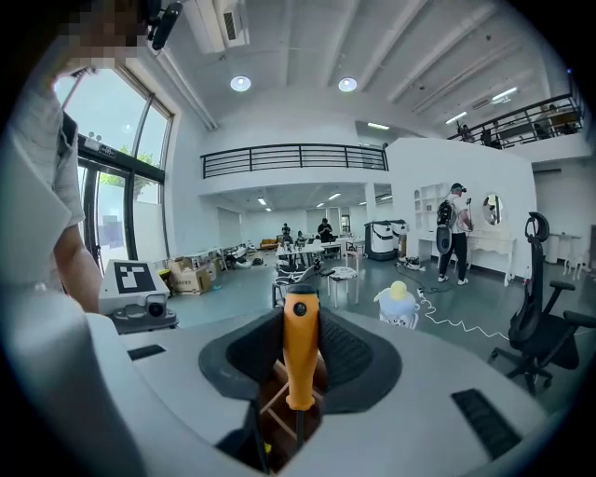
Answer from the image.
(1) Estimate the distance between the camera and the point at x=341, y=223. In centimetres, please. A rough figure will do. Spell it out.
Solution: Five hundred forty-eight centimetres.
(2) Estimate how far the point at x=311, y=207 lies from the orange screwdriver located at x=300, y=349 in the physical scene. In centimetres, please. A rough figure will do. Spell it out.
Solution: Five hundred eighty-eight centimetres.
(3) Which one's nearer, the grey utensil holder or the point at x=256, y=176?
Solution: No grey utensil holder visible.
